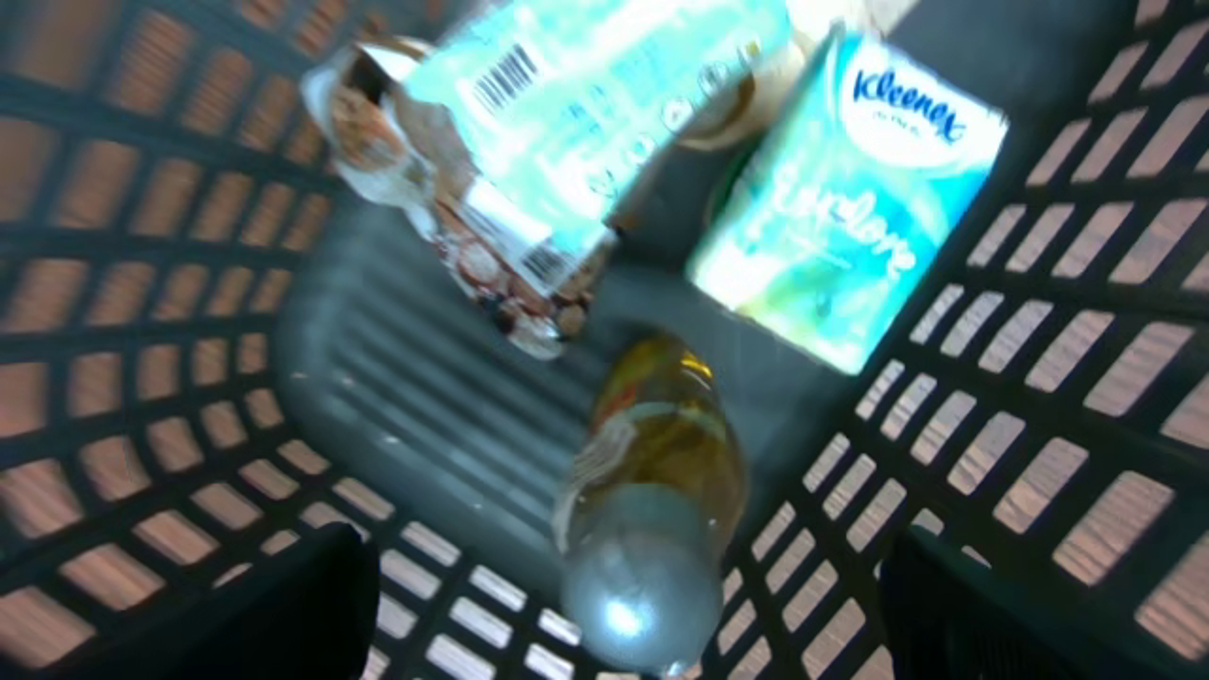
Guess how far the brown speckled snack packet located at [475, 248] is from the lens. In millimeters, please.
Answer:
252
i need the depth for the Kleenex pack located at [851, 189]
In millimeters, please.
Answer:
153
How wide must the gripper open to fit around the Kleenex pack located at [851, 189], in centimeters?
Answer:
5.1
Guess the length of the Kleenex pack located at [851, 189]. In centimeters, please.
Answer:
7.3
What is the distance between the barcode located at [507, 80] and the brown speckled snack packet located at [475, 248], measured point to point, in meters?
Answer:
0.071
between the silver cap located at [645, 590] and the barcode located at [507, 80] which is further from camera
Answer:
barcode
